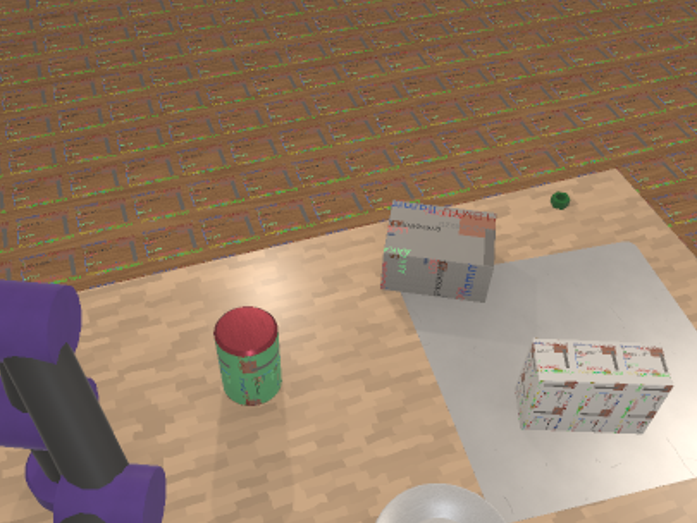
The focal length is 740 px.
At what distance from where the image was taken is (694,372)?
0.962 meters

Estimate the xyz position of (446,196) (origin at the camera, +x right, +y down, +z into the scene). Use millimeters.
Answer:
(288, -187, 2209)

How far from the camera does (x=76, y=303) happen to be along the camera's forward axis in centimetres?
70.4

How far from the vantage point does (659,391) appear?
0.828m

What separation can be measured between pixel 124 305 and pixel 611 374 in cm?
63.3

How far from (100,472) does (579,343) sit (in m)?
0.538

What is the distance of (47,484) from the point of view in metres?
0.791

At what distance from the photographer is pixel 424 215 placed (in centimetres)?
104.9

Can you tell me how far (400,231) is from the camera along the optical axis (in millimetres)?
1026

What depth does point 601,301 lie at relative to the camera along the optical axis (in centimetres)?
104.4

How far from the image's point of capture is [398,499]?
2.643 feet

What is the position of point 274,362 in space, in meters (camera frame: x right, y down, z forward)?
(-0.087, 0.119, 0.870)

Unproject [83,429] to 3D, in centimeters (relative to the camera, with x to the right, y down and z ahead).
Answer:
(-24.1, 15.3, 66.6)

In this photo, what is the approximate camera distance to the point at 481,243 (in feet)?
3.327

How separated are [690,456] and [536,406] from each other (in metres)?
0.201
